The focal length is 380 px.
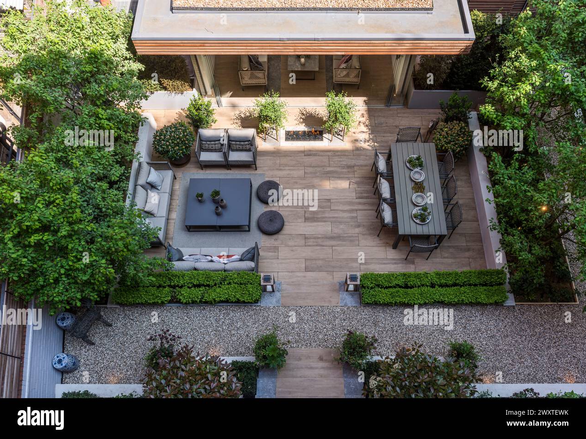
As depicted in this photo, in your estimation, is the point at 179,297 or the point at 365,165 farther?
the point at 365,165

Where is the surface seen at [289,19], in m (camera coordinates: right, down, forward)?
(-0.09, -5.38, 10.12)

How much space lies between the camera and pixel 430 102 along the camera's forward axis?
11774mm

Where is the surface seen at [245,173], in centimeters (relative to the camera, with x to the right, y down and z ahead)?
(-137, -135, 1092)

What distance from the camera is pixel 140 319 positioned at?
28.8 feet

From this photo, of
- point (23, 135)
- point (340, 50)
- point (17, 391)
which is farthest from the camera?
point (340, 50)

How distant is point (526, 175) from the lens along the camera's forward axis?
788 cm

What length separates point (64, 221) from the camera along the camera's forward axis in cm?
705

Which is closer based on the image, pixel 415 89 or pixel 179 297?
pixel 179 297

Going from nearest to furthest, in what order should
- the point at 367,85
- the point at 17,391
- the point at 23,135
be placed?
the point at 17,391 → the point at 23,135 → the point at 367,85

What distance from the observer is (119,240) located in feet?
24.4

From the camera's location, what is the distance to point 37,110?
8.68 m

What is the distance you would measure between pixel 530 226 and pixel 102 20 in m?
11.1

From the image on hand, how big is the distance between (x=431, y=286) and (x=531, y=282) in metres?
2.13

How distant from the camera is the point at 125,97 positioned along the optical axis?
9.30 m

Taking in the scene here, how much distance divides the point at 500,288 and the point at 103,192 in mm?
9203

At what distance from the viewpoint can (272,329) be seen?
8.69 metres

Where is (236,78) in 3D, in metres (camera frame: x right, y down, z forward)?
(-1.91, -4.75, 12.66)

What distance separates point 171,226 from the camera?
10.1 m

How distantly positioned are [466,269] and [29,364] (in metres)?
9.92

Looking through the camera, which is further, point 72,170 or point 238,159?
point 238,159

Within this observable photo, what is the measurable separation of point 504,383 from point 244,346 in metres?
5.64

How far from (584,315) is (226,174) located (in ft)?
31.6
